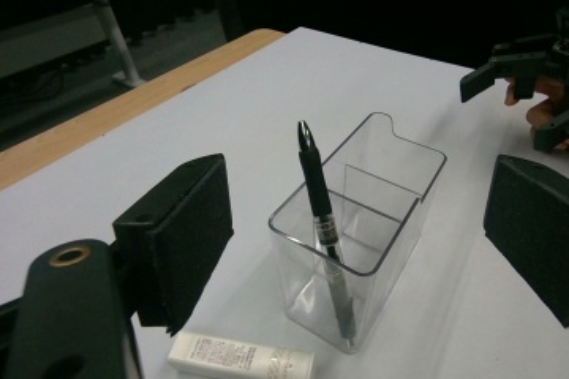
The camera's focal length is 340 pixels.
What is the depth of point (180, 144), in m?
0.385
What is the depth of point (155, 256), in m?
0.069
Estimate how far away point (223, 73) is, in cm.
50.4
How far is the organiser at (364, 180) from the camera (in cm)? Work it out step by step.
Real size ≈ 15.1 cm
Edge pixels: (294, 320), (396, 135)
Apparent size = √((396 − 294)² + (320 − 135)²) = 211 px
Depth = focal length × real size ÷ apparent size = 340 × 15.1 ÷ 211 = 24.3 cm
